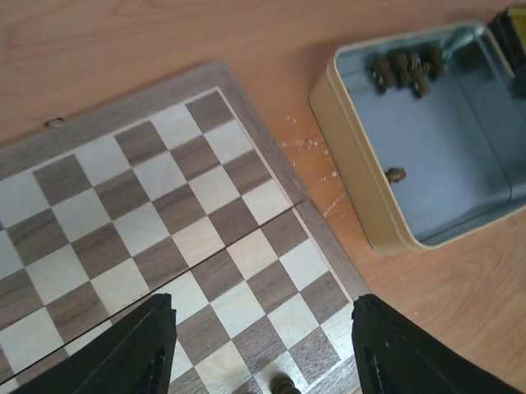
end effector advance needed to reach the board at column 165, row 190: 15 centimeters
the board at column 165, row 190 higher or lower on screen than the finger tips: higher
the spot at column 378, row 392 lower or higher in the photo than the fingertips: lower
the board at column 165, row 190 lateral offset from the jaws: left 8 centimeters
